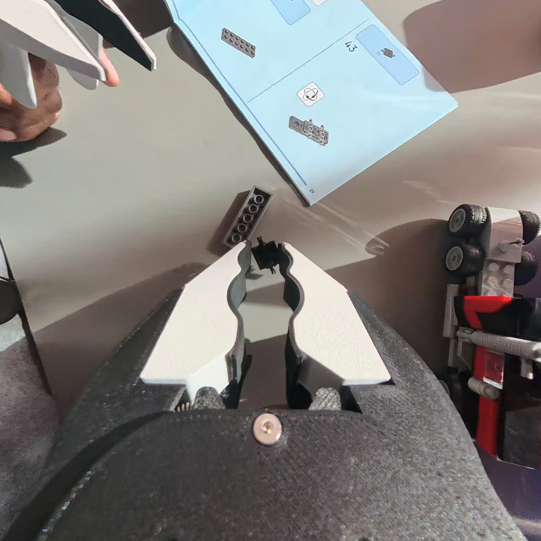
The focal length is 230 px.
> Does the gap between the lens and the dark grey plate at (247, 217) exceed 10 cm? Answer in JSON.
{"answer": true}
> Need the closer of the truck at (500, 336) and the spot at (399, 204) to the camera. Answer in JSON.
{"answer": "truck at (500, 336)"}
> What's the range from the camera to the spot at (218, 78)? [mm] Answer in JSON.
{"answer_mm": 181}
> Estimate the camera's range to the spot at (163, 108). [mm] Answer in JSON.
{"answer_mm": 184}
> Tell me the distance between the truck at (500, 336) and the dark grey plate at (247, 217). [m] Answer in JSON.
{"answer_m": 0.148}
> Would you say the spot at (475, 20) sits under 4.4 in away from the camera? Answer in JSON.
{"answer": false}
